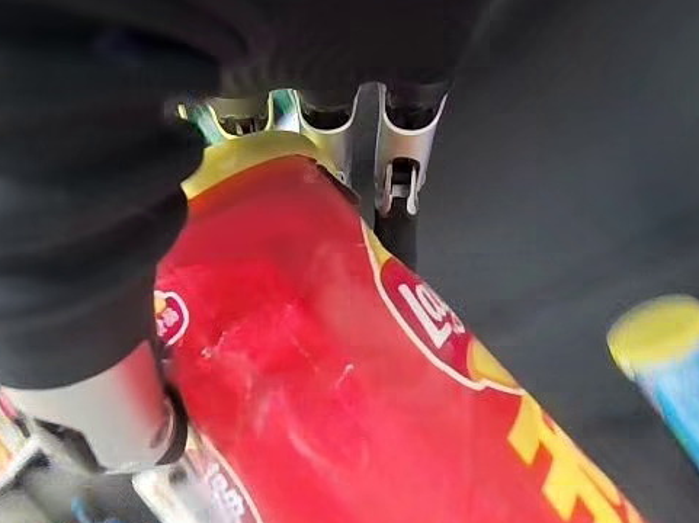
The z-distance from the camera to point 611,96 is 42.1 centimeters.
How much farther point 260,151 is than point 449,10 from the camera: 3.6 centimeters.
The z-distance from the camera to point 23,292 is 5.7 centimeters.
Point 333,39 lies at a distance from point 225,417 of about 7.3 centimeters.
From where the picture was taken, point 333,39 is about 7.5 centimeters away.
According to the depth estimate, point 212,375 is 9.2 centimeters from the camera.
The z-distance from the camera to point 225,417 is 9.1 centimeters.
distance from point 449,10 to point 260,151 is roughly 5.4 centimeters
